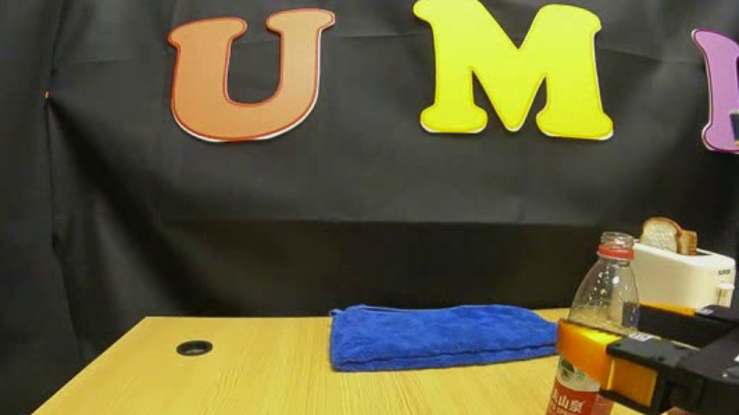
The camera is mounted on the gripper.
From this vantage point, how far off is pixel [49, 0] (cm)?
65.1 cm
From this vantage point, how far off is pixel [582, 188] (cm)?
70.1 cm
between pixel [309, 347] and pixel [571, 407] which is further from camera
pixel [309, 347]
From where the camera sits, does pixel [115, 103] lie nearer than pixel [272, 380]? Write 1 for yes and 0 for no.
0
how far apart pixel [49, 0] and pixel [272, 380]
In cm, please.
94.4 cm
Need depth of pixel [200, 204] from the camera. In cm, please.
70.9 cm
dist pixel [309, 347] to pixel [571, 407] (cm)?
38.3 cm
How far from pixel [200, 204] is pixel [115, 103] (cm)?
28.7 cm
